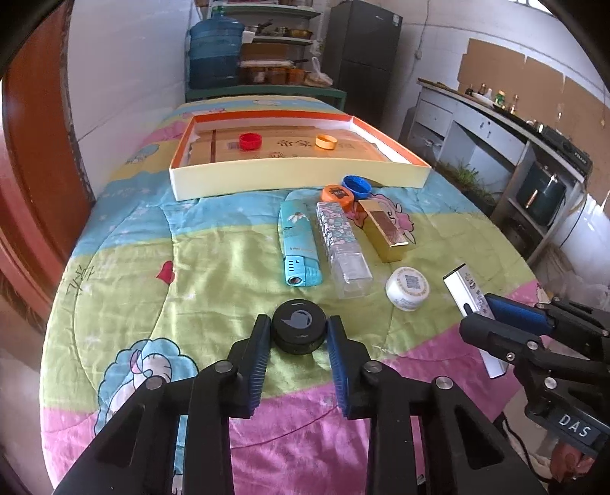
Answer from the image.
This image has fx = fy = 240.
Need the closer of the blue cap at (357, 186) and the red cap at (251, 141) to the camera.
the blue cap
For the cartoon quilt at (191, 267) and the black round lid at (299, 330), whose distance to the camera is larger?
the cartoon quilt
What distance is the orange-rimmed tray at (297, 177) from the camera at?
about 21.8 cm
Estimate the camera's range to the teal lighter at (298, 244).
about 16.1 cm
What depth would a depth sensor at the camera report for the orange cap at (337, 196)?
about 20.5 cm
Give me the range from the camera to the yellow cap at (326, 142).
about 29.3 cm
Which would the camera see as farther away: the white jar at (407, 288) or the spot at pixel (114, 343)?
the white jar at (407, 288)
